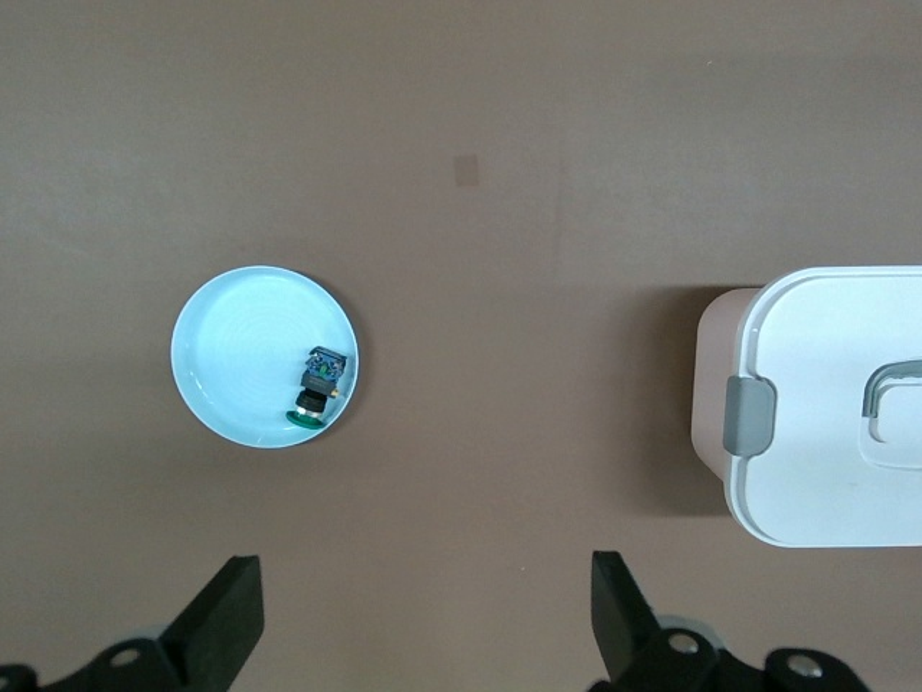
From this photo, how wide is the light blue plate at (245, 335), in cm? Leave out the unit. 18.5
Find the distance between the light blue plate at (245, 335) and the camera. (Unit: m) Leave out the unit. 0.567
